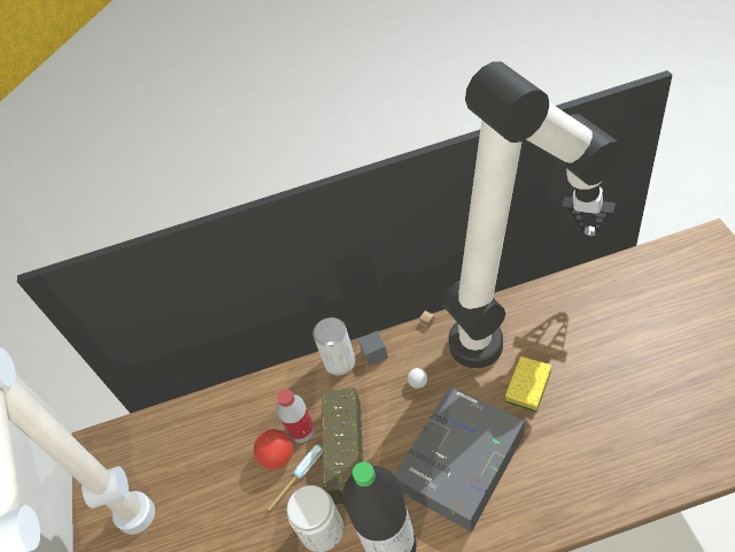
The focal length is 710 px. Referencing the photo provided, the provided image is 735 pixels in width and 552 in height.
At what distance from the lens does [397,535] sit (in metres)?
1.09

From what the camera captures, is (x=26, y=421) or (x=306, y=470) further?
(x=306, y=470)

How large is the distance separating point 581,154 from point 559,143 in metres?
0.06

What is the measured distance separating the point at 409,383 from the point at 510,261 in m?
0.66

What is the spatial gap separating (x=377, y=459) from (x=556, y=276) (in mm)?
560

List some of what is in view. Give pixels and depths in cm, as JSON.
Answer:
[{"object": "jar", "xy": [315, 518], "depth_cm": 116.4}, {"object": "box", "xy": [459, 457], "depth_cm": 125.1}, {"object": "sponge", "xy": [528, 383], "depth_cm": 135.8}, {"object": "bottle", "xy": [378, 510], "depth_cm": 101.7}]

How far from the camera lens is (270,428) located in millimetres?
1412

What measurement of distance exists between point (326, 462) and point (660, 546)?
1030mm

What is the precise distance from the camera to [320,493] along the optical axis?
1188 mm

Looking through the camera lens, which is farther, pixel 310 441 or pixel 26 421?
pixel 310 441

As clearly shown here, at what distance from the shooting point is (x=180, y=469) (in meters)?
1.39

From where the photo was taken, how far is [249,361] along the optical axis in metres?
1.93

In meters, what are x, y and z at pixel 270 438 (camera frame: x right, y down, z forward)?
(-0.181, 0.303, 1.319)

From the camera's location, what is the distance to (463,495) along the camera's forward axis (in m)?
1.21

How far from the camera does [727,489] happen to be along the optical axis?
1.20 meters

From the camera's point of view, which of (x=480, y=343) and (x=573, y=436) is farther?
(x=480, y=343)

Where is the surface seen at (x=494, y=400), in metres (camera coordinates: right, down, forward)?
(0.246, 0.242, 1.374)

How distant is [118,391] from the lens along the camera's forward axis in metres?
1.86
